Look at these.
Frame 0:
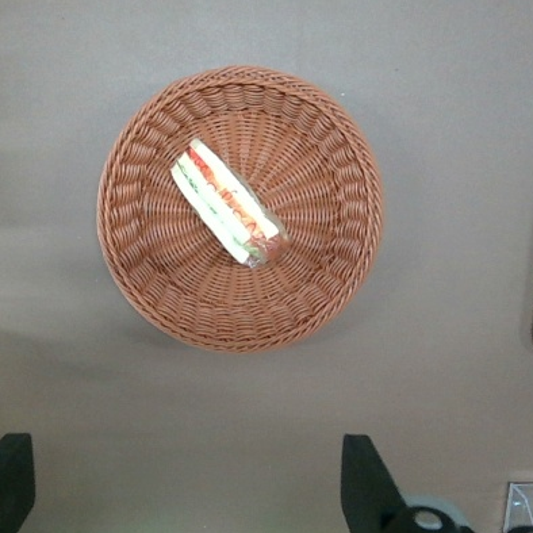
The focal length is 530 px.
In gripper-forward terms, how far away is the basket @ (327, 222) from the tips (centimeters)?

43.1

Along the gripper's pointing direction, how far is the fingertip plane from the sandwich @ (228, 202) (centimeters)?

34.9

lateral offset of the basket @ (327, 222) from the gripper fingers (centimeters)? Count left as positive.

-12.2

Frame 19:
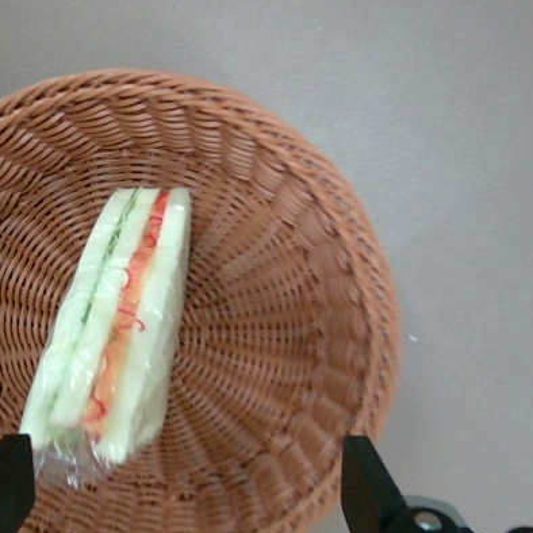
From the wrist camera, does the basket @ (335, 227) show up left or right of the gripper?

right

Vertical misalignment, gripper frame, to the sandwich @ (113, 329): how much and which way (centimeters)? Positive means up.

1.3

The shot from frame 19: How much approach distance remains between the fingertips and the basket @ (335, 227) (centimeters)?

11.3

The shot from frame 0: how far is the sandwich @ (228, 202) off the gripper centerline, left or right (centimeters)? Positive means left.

-1.3

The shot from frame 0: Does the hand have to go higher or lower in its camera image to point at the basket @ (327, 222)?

up

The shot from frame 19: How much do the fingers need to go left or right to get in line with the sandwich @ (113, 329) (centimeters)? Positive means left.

4.3

